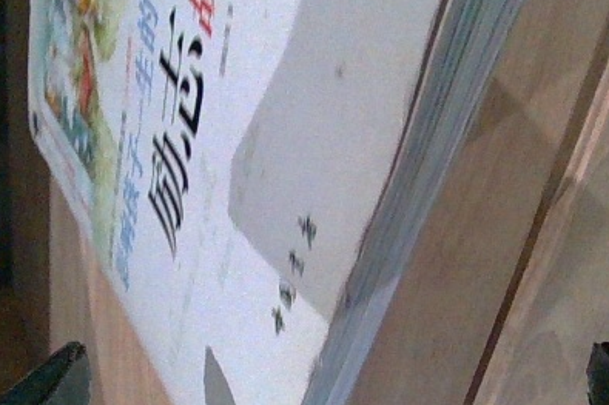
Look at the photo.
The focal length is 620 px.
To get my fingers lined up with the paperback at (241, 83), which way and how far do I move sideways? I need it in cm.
To line the gripper up with the paperback at (241, 83), it needs to move 1.6 centimetres to the left.
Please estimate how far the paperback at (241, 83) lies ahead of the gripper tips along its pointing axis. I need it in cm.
The remaining forward travel before the fingers are even with the paperback at (241, 83) is 3.5 centimetres.
